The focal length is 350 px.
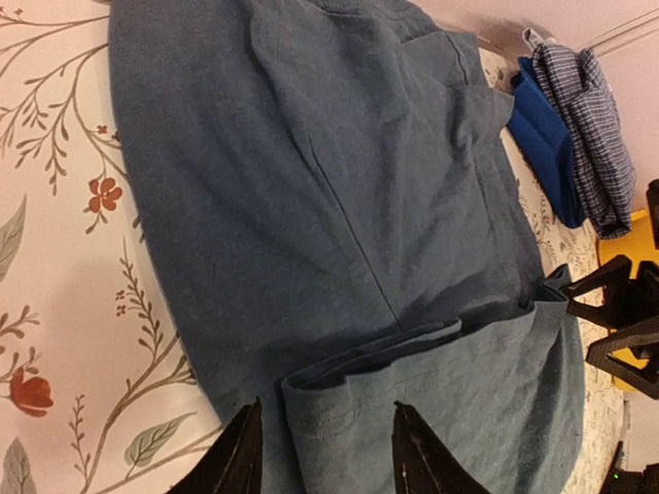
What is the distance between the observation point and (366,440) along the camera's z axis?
0.124 m

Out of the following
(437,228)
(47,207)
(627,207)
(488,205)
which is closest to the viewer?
(47,207)

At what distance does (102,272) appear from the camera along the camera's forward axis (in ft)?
0.337

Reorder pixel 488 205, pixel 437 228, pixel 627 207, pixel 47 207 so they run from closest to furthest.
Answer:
pixel 47 207
pixel 437 228
pixel 488 205
pixel 627 207

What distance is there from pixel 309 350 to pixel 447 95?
7.61 inches

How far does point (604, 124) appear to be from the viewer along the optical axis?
269 mm

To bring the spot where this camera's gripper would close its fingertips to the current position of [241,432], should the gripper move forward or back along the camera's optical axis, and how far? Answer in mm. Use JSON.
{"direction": "back", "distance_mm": 19}

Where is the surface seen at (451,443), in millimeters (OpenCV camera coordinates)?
(67, 108, 160)

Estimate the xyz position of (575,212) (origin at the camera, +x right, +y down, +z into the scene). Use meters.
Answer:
(0.275, -0.033, 0.321)

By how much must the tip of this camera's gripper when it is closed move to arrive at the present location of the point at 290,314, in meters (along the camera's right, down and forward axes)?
(-0.014, -0.025, 0.037)

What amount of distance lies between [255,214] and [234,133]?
1.31 inches

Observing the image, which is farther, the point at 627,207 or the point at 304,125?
the point at 627,207

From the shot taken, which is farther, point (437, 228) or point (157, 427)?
point (437, 228)

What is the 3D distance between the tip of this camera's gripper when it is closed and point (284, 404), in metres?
0.033

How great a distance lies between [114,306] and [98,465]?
5.8cm

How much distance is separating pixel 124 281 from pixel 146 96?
2.78 inches

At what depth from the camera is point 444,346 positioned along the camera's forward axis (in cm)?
15.1

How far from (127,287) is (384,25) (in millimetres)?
180

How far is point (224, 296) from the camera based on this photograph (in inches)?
4.72

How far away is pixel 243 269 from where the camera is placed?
0.412ft

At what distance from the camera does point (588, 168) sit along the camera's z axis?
0.286 m

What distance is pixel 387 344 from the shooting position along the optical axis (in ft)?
0.477

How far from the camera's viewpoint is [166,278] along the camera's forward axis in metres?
0.113

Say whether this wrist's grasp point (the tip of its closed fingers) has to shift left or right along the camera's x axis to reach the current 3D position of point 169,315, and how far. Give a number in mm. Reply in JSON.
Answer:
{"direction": "left", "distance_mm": 56}

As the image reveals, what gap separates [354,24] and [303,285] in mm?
141

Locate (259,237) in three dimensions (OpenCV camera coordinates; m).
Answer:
(-0.025, -0.002, 0.131)

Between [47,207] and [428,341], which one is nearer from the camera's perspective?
[47,207]
